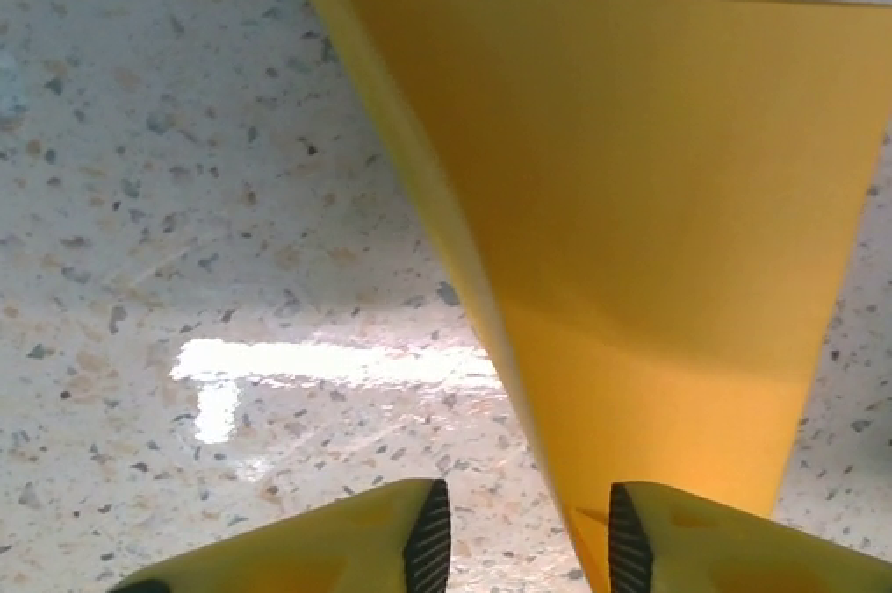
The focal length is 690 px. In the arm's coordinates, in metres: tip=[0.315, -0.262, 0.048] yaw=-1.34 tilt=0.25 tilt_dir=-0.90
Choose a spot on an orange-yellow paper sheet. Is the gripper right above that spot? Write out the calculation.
Orange-yellow paper sheet: at (634, 165)
Going straight down, the gripper lands at: (484, 373)
Offset right in the image ~ 0.026 m
Offset up in the image ~ 0.038 m
Image right, in the arm's axes = (cos(yaw), sin(yaw)) = (cos(-1.34), sin(-1.34)) = (0.229, -0.973)
Image up, in the arm's axes = (-sin(yaw), cos(yaw)) = (0.973, 0.229)
Move = offset right * image right + offset up * image up = 0.026 * (0.229, -0.973) + 0.038 * (0.973, 0.229) = (0.043, -0.017) m
Goal = tip + move = (0.315, -0.262) + (0.043, -0.017) = (0.358, -0.279) m
Length of the move = sqrt(0.043**2 + (-0.017)**2) = 0.046 m
Lined up (within 0.02 m)? 0.046 >= 0.02, so no
